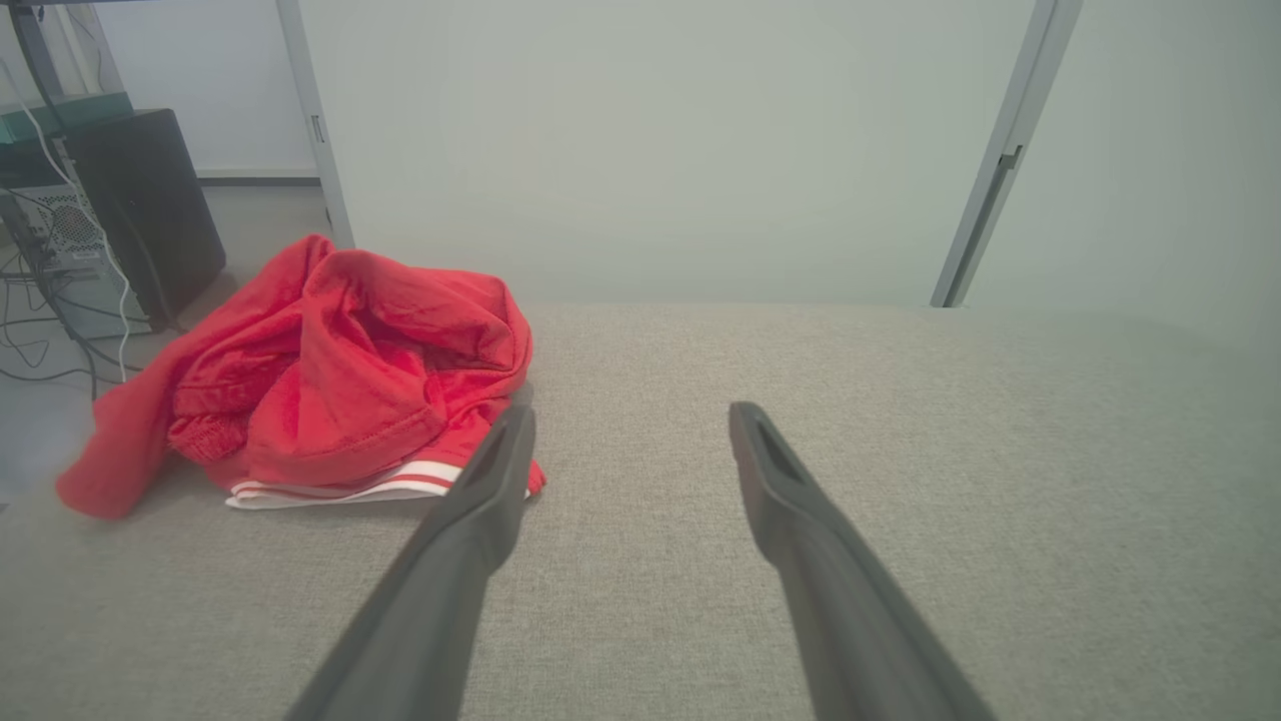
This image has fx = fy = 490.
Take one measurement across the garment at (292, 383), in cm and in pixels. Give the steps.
Actual span ~ 13.6 cm
Opposite edges: (284, 251), (300, 502)
Span in pixels = sqrt((300 - 284)**2 + (502 - 251)**2) = 252 px
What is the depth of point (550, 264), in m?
0.797
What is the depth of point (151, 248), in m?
1.192
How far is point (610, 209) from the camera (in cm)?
75.3
